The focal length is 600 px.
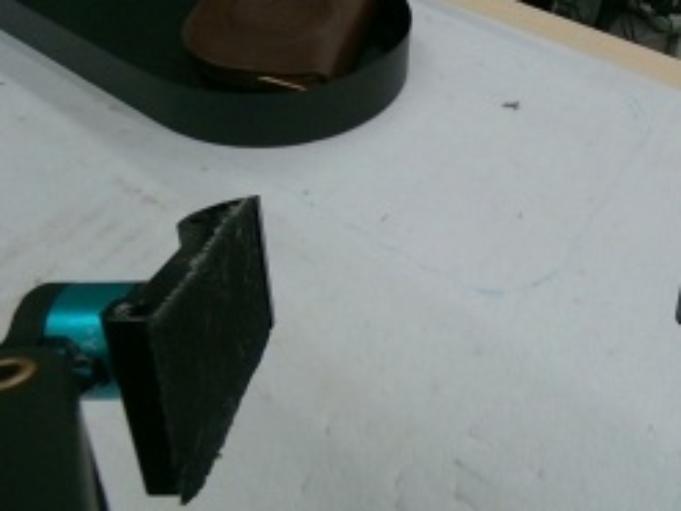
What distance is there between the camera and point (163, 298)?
0.079 meters

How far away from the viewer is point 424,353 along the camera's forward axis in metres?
0.212

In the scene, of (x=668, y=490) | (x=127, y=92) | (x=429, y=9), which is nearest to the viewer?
(x=668, y=490)

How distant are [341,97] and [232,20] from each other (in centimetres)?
7.9

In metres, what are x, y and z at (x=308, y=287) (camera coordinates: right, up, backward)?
(-0.011, -0.012, -0.235)

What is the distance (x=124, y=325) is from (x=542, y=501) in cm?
14.7

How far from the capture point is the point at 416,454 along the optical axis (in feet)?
0.612

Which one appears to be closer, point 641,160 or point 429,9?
point 641,160

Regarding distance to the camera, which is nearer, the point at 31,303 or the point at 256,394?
the point at 31,303

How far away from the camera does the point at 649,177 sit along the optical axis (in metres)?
0.271

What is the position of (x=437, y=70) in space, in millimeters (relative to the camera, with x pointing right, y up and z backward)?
(56, 105, -337)

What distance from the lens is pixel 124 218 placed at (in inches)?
10.41

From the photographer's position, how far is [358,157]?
287 mm

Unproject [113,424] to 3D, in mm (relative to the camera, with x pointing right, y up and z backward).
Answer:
(-71, -54, -200)

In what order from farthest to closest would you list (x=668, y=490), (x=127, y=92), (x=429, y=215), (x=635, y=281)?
(x=127, y=92) > (x=429, y=215) > (x=635, y=281) > (x=668, y=490)

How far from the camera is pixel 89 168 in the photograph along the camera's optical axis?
28.7 cm

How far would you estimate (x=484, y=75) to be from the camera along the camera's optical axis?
1.093ft

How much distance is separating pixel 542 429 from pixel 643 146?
0.173 metres

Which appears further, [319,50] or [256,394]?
[319,50]

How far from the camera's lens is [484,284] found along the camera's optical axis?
0.232 metres

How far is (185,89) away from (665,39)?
1712 mm

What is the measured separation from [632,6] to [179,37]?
171.7cm

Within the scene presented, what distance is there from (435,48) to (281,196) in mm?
152
